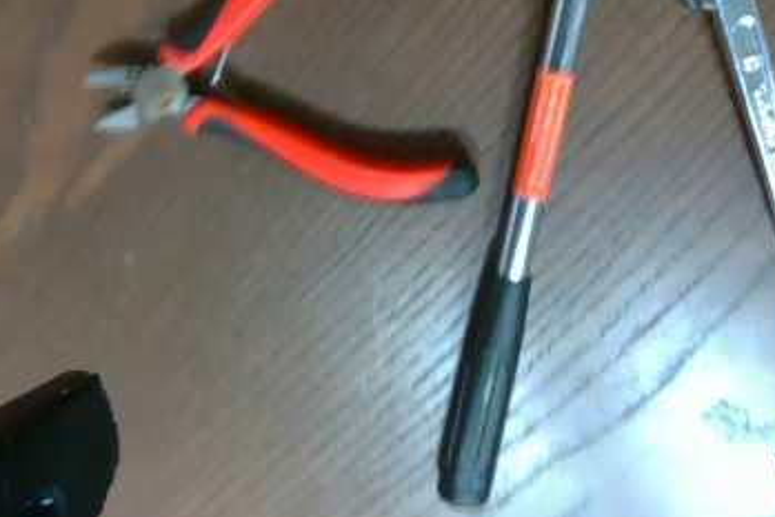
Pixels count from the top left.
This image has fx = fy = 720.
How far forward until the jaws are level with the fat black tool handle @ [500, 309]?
100 mm

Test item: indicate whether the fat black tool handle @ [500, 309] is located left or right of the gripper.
right

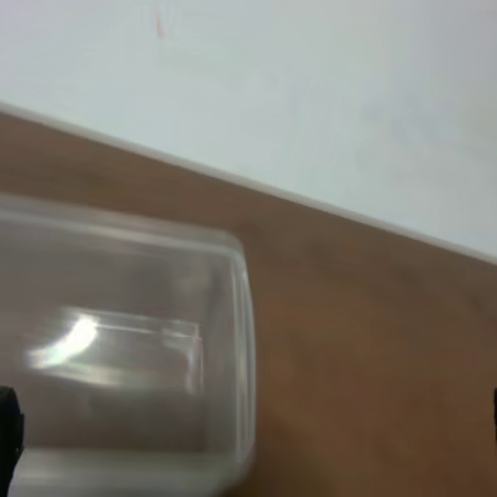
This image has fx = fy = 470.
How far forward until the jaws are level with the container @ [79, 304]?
275 mm

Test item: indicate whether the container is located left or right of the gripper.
left

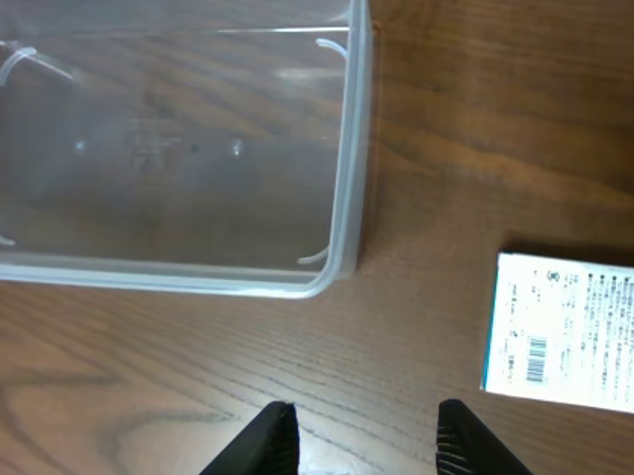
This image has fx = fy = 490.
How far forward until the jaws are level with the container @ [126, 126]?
277 mm

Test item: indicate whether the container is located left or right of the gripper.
left

